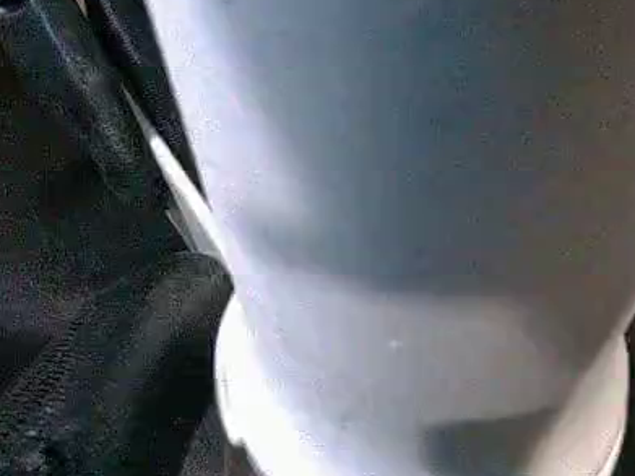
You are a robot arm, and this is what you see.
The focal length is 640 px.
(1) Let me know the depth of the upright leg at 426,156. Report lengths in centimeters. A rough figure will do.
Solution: 4 cm
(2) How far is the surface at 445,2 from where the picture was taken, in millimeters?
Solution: 36 mm
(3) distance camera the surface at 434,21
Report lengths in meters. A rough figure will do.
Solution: 0.04 m
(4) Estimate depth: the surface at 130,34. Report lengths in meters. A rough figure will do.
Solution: 0.18 m
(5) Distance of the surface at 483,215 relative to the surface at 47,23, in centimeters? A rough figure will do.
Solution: 16 cm
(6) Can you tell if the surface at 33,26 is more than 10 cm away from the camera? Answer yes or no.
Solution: Yes
